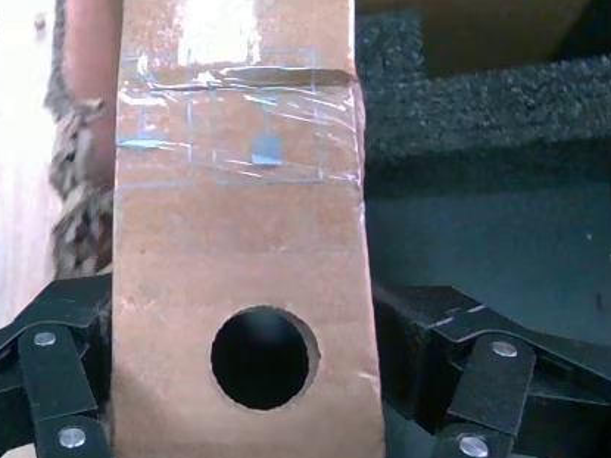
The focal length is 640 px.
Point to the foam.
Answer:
[571, 69]

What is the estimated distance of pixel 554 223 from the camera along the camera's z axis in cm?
43.0

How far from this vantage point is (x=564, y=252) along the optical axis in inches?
16.86

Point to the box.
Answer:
(240, 217)

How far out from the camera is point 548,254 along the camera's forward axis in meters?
0.428

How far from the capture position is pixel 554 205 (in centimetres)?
43.1
